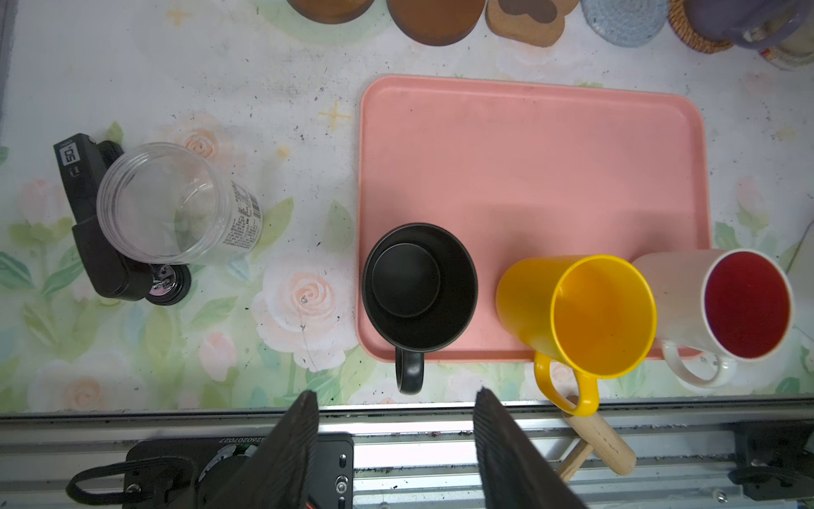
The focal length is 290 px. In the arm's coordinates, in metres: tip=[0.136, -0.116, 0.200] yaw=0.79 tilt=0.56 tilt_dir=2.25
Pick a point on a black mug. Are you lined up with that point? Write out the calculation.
Black mug: at (419, 278)
Where the gripper would land: (389, 342)
Gap right in the picture ≈ 0.033 m
Gap up in the picture ≈ 0.037 m
Picture right, in the arm's axes = (cos(yaw), sin(yaw)) = (cos(0.79), sin(0.79)) = (0.704, 0.710)
Picture up, in the arm's axes = (-sin(yaw), cos(yaw)) = (-0.710, 0.704)
Move = gap right · picture right + gap up · picture up = 0.033 · (0.704, 0.710) + 0.037 · (-0.710, 0.704) = (-0.003, 0.049) m
Target = tip + move = (0.136, -0.116) + (-0.003, 0.049) = (0.133, -0.067) m
Distance to move = √((-0.003)² + 0.049²) = 0.049 m
Lined up (within 0.02 m)? 0.049 ≥ 0.02, so no
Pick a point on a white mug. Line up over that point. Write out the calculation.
White mug: at (722, 294)
Where the gripper would land: (389, 342)
Gap right in the picture ≈ 0.297 m
Gap up in the picture ≈ 0.023 m
Picture right, in the arm's axes = (cos(yaw), sin(yaw)) = (cos(0.79), sin(0.79)) = (0.704, 0.710)
Picture up, in the arm's axes = (-sin(yaw), cos(yaw)) = (-0.710, 0.704)
Move = gap right · picture right + gap up · picture up = 0.297 · (0.704, 0.710) + 0.023 · (-0.710, 0.704) = (0.193, 0.227) m
Target = tip + move = (0.136, -0.116) + (0.193, 0.227) = (0.329, 0.111) m
Distance to move = √(0.193² + 0.227²) = 0.298 m
Lined up before the move (within 0.02 m)? 0.298 ≥ 0.02, so no
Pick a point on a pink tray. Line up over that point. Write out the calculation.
Pink tray: at (547, 170)
Where the gripper would land: (389, 342)
Gap right in the picture ≈ 0.176 m
Gap up in the picture ≈ 0.145 m
Picture right, in the arm's axes = (cos(yaw), sin(yaw)) = (cos(0.79), sin(0.79)) = (0.704, 0.710)
Picture up, in the arm's axes = (-sin(yaw), cos(yaw)) = (-0.710, 0.704)
Move = gap right · picture right + gap up · picture up = 0.176 · (0.704, 0.710) + 0.145 · (-0.710, 0.704) = (0.021, 0.227) m
Target = tip + move = (0.136, -0.116) + (0.021, 0.227) = (0.157, 0.111) m
Distance to move = √(0.021² + 0.227²) = 0.228 m
Lined up before the move (within 0.02 m)? 0.228 ≥ 0.02, so no
